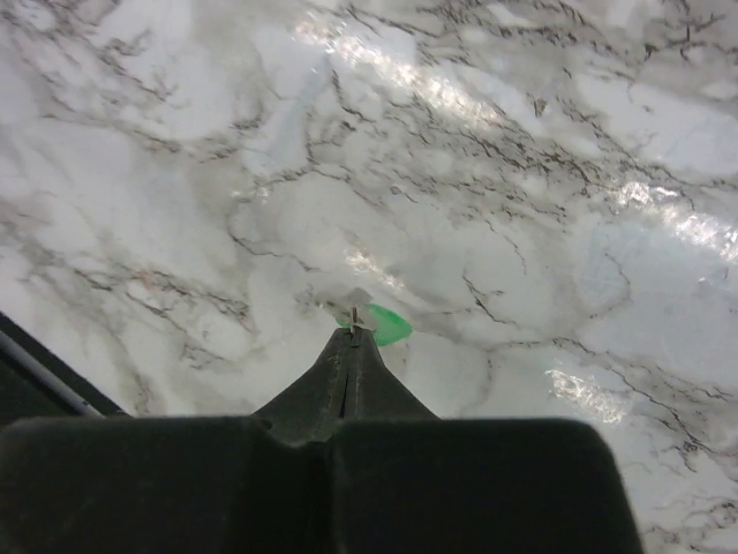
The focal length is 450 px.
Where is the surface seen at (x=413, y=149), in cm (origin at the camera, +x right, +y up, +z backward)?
(1.9, 5.9, -20.5)

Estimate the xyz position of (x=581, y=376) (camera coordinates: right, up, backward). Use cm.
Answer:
(9.4, -4.4, -20.2)

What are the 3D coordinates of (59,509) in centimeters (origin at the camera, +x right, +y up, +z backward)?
(-2.1, -1.6, -3.0)

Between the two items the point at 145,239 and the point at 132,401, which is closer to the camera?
the point at 145,239

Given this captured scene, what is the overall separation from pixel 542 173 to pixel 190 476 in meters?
0.189

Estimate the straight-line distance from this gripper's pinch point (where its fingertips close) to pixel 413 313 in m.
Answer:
0.075

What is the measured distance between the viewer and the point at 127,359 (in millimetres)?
284

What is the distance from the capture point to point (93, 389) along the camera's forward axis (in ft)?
0.986

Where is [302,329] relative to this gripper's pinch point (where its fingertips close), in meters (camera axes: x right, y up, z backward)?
(-0.031, -0.007, -0.091)

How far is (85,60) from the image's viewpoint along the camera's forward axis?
24.9cm

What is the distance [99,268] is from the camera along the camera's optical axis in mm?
276

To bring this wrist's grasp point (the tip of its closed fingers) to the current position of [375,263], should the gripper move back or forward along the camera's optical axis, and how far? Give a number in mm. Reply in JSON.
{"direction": "forward", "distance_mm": 72}

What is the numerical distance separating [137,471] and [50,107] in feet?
1.021

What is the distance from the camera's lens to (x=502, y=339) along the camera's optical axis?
20.9 cm

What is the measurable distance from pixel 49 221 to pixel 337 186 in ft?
0.647

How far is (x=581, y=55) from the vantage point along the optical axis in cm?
17.8

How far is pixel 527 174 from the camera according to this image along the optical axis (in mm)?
192

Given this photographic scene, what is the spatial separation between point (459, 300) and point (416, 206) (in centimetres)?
4.8

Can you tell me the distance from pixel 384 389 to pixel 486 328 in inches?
5.03

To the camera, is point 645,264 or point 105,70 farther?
point 105,70

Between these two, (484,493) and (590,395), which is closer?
(484,493)

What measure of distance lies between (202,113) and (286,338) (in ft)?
0.412

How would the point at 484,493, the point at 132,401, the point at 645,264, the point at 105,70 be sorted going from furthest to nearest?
the point at 132,401 → the point at 105,70 → the point at 645,264 → the point at 484,493

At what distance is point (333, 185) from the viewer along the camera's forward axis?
219mm

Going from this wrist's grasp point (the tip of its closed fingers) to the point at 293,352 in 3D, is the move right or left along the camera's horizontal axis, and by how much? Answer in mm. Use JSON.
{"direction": "left", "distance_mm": 36}

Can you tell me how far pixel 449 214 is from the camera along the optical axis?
8.08 inches

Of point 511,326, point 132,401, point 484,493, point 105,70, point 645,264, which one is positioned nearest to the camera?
point 484,493
